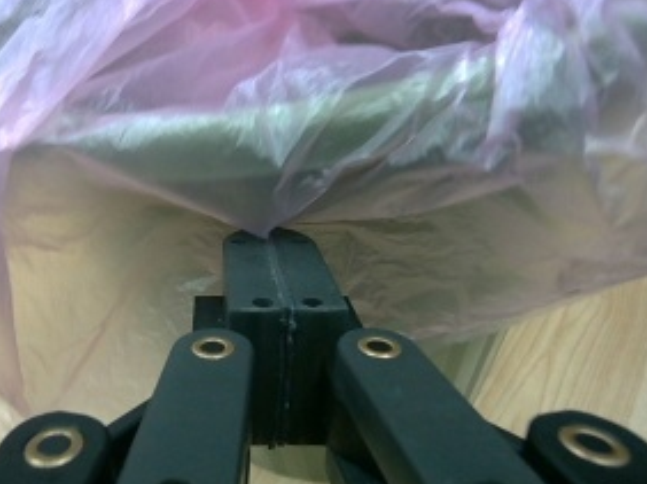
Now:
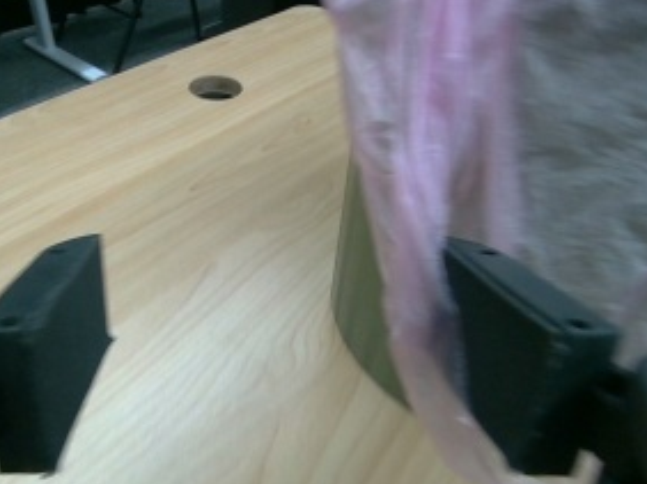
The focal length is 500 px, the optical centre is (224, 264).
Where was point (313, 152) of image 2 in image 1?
hidden
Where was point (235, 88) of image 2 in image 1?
hidden
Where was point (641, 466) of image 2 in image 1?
on the gripper
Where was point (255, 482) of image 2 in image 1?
out of view
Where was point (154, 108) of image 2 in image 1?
hidden
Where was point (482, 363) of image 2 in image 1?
on the gripper
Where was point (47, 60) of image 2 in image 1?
hidden
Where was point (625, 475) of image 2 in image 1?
on the gripper
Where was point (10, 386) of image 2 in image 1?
on the gripper
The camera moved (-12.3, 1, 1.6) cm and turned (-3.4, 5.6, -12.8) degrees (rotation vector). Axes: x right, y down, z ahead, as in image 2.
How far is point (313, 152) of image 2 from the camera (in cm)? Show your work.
Match in image 1: hidden, so can't triangulate
Depth by eye ~ 39.2 cm
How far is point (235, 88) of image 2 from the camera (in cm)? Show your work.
Match in image 1: hidden, so can't triangulate
Depth by eye ~ 46.6 cm
